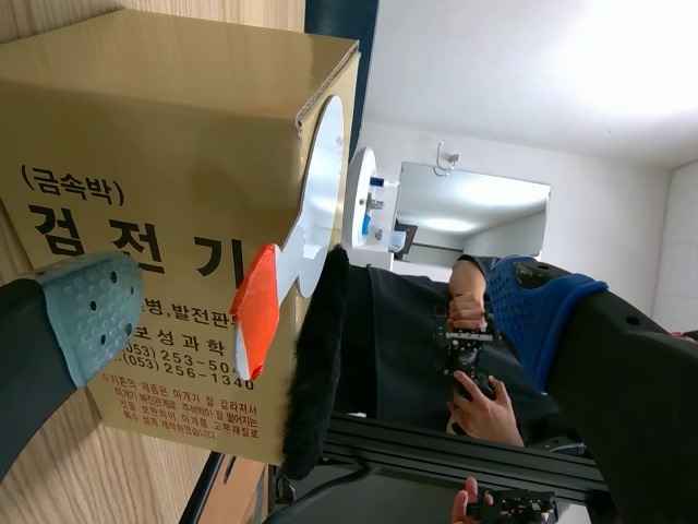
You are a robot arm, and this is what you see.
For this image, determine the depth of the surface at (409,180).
Its depth is about 282.8 centimetres.

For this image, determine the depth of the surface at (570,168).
Its depth is about 267.2 centimetres.

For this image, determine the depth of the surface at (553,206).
Its depth is about 267.6 centimetres.

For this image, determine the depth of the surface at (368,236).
Its depth is about 270.3 centimetres.

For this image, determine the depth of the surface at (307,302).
Its depth is about 16.5 centimetres.

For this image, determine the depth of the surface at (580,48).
Its depth is about 167.9 centimetres.

